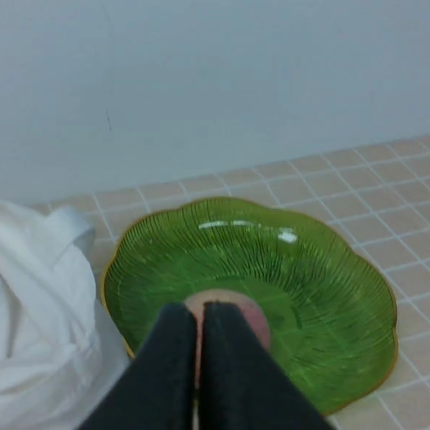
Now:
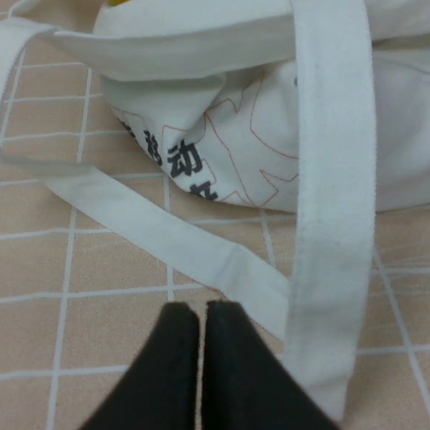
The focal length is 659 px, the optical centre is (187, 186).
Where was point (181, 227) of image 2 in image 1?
out of view
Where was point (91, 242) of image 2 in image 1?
out of view
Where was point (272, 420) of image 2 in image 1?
on the gripper
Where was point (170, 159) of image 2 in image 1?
out of view
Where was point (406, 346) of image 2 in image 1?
out of view
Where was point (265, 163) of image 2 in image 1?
out of view
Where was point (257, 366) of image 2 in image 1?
on the gripper
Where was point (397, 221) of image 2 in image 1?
out of view
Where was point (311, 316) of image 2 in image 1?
out of view
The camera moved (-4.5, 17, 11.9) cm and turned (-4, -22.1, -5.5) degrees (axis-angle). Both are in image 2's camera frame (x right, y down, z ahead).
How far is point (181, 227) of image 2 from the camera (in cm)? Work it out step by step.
Same point in image 1: out of view, so can't triangulate
Depth by eye ≈ 31.7 cm
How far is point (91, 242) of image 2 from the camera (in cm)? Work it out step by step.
Same point in image 1: out of view, so can't triangulate
Depth by eye ≈ 31.4 cm
